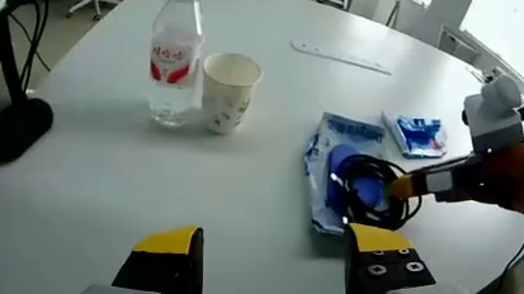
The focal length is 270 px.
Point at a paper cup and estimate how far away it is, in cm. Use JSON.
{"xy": [231, 75], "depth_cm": 31.3}
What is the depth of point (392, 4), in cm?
342.5
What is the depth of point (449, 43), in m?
2.191
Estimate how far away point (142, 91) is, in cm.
33.2
